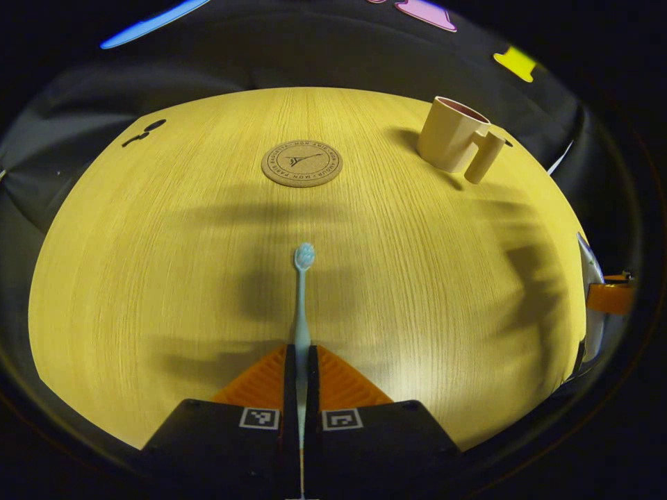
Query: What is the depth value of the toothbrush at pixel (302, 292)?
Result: The depth is 15.2 cm.
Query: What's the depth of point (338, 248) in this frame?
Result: It's 18.0 cm away.
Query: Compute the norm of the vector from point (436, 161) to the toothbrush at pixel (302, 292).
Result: Around 24.0 cm.
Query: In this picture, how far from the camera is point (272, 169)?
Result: About 21.9 cm from the camera.
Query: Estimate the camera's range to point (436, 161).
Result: Looks like 24.0 cm.
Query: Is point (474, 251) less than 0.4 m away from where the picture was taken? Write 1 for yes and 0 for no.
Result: 1
